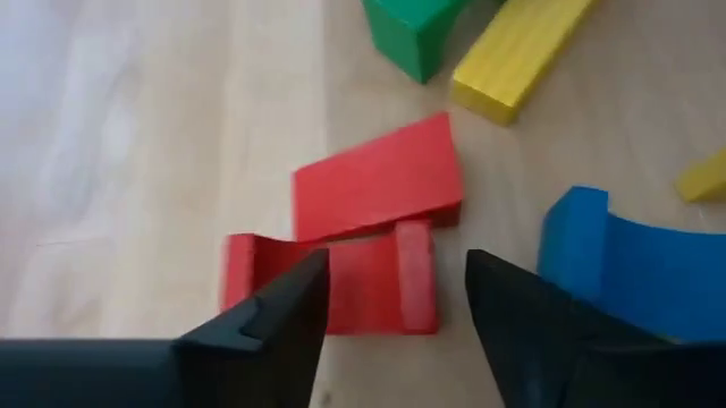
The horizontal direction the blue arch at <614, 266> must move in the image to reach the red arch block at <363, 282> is left.
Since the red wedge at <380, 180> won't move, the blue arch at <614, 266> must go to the left in the image to meet it.
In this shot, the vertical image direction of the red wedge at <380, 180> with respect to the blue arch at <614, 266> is up.
